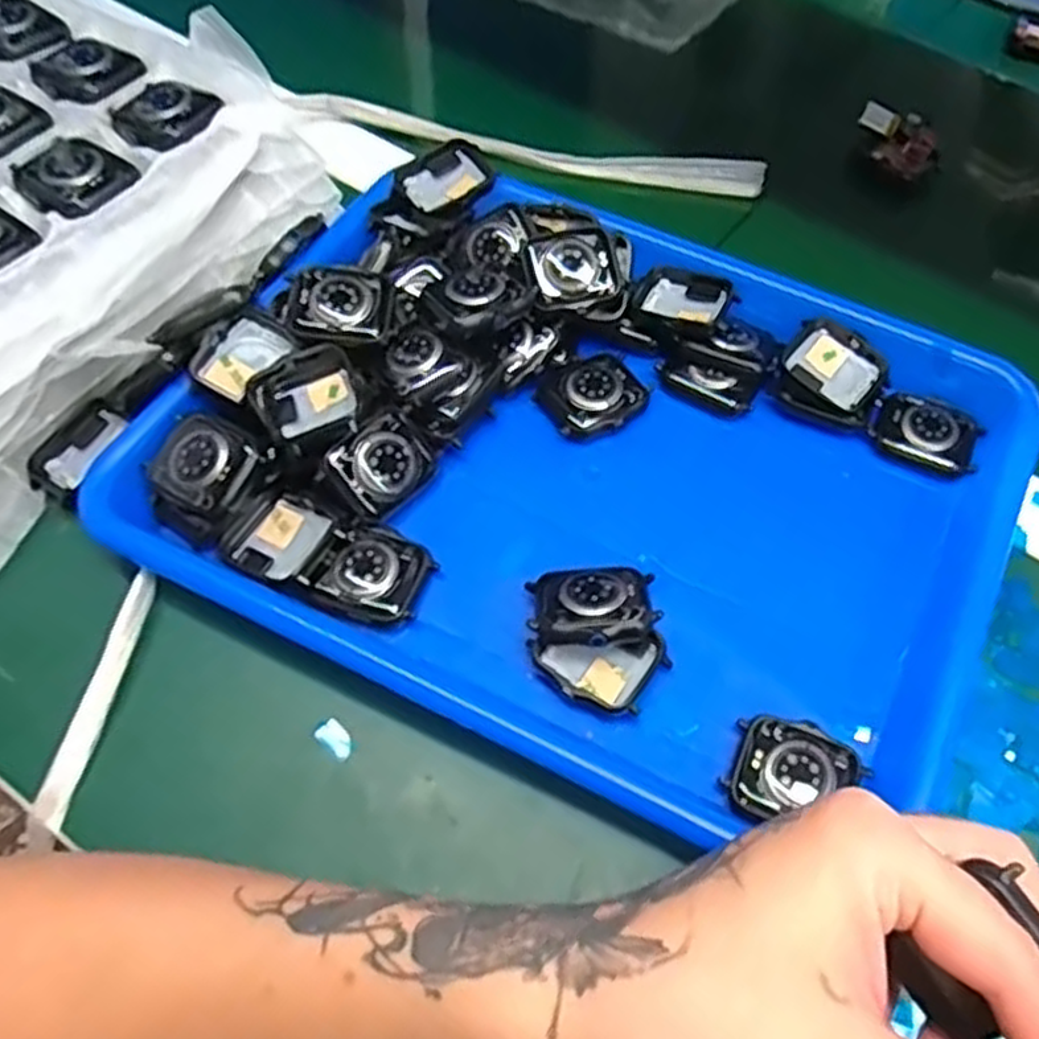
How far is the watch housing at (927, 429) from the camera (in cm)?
39.5
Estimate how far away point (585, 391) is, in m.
0.387
